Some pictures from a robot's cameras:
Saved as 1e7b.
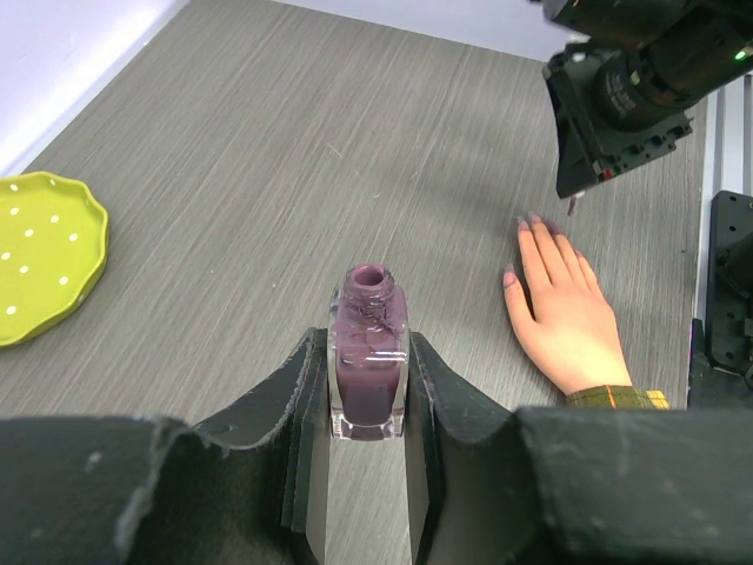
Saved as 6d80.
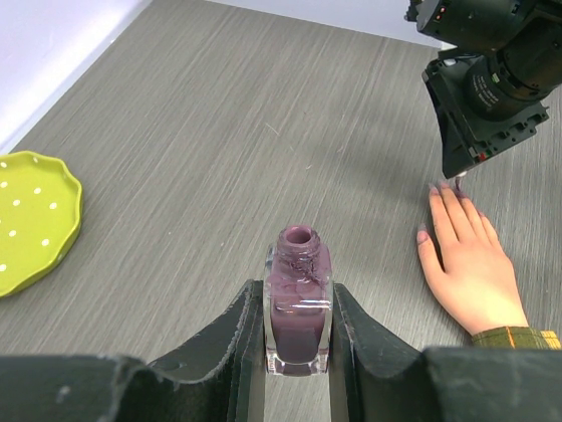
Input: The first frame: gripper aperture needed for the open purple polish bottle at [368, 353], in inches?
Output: 0.7
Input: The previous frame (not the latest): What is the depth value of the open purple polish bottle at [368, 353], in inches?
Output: 4.3
